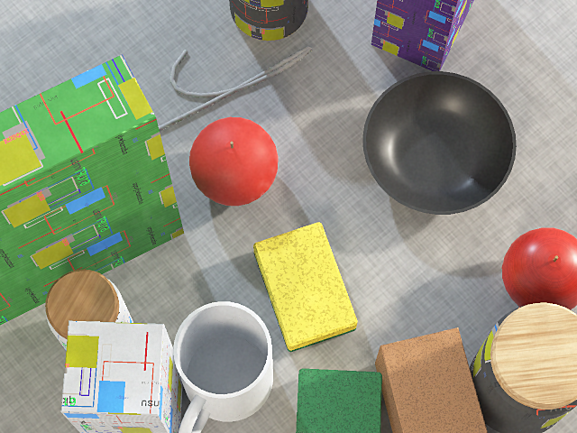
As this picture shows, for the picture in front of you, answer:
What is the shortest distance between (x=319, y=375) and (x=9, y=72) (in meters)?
0.41

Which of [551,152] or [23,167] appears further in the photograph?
[551,152]

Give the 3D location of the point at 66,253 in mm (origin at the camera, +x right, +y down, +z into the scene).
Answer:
(-182, 31, 1102)

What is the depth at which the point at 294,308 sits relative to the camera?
3.803 feet

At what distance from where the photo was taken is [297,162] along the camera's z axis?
122.8 cm

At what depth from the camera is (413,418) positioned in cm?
108.3

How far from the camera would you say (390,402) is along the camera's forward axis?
3.665ft

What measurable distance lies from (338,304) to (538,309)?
189 millimetres

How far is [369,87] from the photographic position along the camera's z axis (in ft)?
4.10

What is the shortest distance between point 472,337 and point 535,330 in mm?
141

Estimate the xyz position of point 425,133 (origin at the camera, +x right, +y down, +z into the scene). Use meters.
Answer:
(0.125, -0.076, 1.233)

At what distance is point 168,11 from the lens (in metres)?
1.27

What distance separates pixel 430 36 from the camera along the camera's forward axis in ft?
3.92

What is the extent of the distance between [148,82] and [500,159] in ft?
1.09

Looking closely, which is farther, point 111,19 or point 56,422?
point 111,19

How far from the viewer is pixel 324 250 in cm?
117.5

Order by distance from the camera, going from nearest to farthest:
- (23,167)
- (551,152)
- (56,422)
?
(23,167)
(56,422)
(551,152)
